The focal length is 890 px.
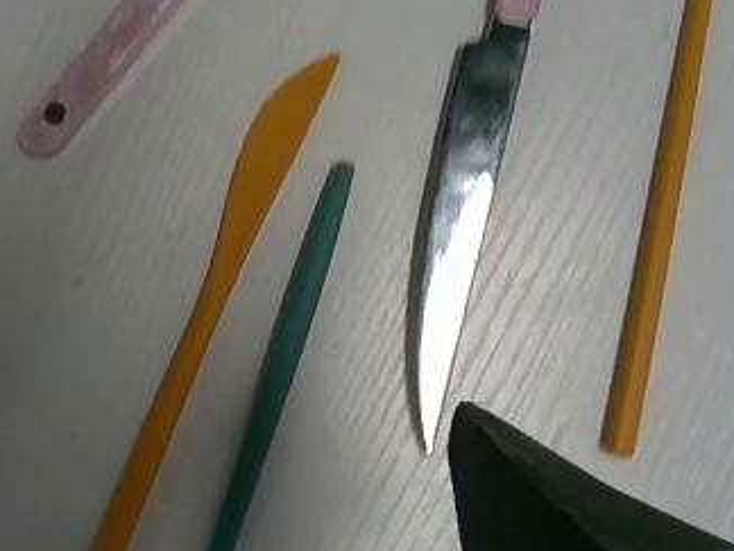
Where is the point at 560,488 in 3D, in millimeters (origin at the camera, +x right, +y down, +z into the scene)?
(23, 25, 108)

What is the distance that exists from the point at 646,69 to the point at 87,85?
15.4 cm

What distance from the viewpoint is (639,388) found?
25.7cm

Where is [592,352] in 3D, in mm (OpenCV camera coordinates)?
(62, 22, 257)

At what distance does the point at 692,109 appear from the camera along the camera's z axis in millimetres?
263

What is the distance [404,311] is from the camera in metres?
0.250

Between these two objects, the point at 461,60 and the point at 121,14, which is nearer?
the point at 121,14

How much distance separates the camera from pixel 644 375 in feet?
0.845

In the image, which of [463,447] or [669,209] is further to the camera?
[669,209]

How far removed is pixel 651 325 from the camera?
0.258 meters

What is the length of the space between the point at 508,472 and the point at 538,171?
15.0 cm

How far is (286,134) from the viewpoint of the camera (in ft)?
0.810

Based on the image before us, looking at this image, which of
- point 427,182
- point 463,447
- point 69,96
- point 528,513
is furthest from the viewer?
point 427,182

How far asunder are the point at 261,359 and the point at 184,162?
0.192 ft

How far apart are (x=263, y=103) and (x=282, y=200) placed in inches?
1.07

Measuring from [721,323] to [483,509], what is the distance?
15.6 centimetres

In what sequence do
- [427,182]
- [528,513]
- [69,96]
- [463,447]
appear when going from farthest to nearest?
[427,182]
[69,96]
[463,447]
[528,513]

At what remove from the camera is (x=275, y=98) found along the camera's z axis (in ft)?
0.810

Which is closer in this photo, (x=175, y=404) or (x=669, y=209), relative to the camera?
(x=175, y=404)

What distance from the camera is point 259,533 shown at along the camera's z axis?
24.2cm

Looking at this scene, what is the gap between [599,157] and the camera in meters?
0.259

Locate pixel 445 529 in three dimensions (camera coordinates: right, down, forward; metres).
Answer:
(0.021, 0.071, 0.250)

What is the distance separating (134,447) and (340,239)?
0.081m
